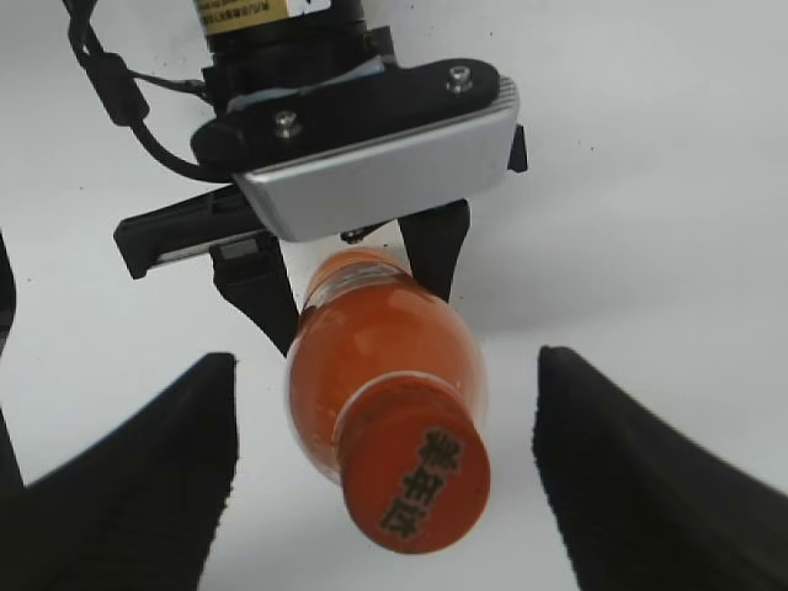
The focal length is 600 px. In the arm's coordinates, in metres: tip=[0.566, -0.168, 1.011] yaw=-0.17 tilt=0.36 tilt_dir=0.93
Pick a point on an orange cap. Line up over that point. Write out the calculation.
Orange cap: at (414, 461)
Going straight down, the gripper lands at: (389, 397)
Gap right in the image ≈ 0.004 m
Gap up in the image ≈ -0.011 m
Image right, in the arm's axes = (cos(yaw), sin(yaw)) = (cos(-0.17), sin(-0.17)) = (0.986, -0.169)
Image up, in the arm's axes = (-sin(yaw), cos(yaw)) = (0.169, 0.986)
Move = gap right × image right + gap up × image up = 0.004 × (0.986, -0.169) + (-0.011) × (0.169, 0.986) = (0.002, -0.012) m
Goal = tip + move = (0.566, -0.168) + (0.002, -0.012) = (0.568, -0.180) m
Length of the move = √(0.002² + (-0.012)²) = 0.012 m
Lined up already (within 0.02 m)? 0.012 < 0.02, so yes
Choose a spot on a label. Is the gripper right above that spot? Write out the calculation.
Label: at (223, 21)
Going straight down, the gripper lands at: (389, 397)
Gap right in the image ≈ -0.036 m
Gap up in the image ≈ 0.097 m
Image right, in the arm's axes = (cos(yaw), sin(yaw)) = (cos(-0.17), sin(-0.17)) = (0.986, -0.169)
Image up, in the arm's axes = (-sin(yaw), cos(yaw)) = (0.169, 0.986)
Move = gap right × image right + gap up × image up = -0.036 × (0.986, -0.169) + 0.097 × (0.169, 0.986) = (-0.019, 0.102) m
Goal = tip + move = (0.566, -0.168) + (-0.019, 0.102) = (0.547, -0.066) m
Length of the move = √((-0.019)² + 0.102²) = 0.104 m
Lined up (within 0.02 m)? 0.104 ≥ 0.02, so no
